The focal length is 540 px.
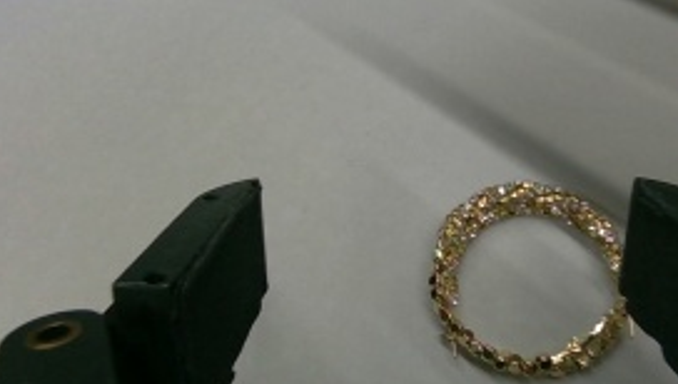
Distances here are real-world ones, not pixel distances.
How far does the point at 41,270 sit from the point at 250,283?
9.5 cm

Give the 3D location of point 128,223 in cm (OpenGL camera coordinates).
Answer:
(-5.8, -0.9, -15.9)

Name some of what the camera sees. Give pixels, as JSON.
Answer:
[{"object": "gold beaded bracelet", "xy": [529, 280]}]

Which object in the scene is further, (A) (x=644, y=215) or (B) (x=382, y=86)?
(B) (x=382, y=86)

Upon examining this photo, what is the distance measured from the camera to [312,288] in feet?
0.444

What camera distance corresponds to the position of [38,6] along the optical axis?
221 mm

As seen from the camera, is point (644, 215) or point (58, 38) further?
point (58, 38)

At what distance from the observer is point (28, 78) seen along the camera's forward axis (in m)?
0.201

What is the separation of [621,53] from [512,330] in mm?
88

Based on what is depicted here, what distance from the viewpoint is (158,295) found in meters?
0.066

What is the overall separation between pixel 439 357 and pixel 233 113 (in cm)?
9.6

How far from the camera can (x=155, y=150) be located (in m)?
0.170

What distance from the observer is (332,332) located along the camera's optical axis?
12.9 centimetres

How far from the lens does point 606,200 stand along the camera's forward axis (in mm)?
128

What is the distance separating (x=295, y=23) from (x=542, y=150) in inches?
3.69

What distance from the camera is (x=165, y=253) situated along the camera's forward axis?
7.4 cm

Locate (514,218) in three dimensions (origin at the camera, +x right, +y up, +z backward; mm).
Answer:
(44, -7, -131)
